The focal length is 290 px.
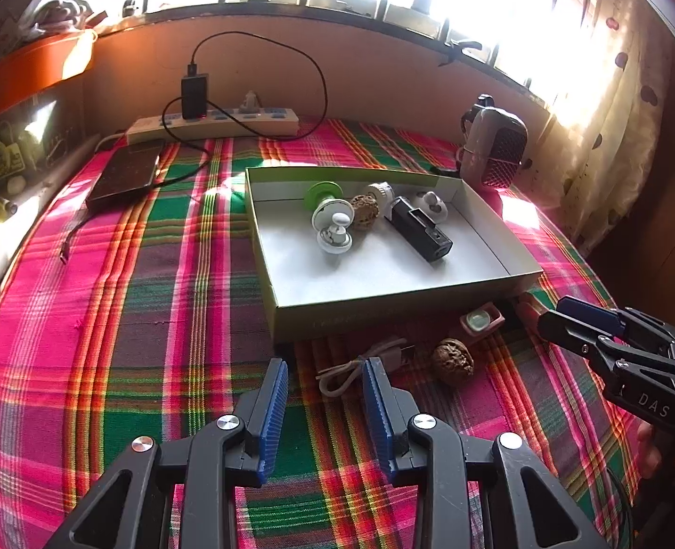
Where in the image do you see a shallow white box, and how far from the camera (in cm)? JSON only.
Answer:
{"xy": [480, 210], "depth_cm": 28.9}

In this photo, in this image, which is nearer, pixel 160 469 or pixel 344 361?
pixel 160 469

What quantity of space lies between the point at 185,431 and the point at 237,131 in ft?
1.239

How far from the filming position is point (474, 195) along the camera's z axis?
0.962 ft

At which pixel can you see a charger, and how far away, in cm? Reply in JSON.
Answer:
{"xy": [194, 96], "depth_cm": 31.8}

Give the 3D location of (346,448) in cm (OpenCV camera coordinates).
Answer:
(0.5, 8.7, 12.7)

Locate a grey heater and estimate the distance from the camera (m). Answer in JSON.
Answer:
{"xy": [496, 147], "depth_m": 0.331}

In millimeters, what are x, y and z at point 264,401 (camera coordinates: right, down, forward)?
(-23, 41, 85)

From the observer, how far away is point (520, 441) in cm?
6.1

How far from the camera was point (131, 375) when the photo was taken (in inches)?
4.90

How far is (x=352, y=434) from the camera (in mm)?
133

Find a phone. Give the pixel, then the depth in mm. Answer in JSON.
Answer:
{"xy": [129, 175], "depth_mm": 235}

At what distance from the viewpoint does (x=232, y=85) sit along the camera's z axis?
406mm

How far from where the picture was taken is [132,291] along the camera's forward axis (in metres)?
0.161

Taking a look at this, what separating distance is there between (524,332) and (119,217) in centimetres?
37.2

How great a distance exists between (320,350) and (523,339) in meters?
0.173

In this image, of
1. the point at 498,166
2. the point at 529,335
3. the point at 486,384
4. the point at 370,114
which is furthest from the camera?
the point at 370,114

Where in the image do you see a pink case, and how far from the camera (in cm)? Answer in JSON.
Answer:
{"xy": [482, 321], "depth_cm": 17.6}

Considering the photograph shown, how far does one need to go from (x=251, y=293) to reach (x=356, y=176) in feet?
0.499

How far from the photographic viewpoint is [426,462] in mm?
63

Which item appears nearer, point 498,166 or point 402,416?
point 402,416

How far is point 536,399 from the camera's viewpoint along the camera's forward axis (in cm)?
16.6

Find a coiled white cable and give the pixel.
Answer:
[353,373]
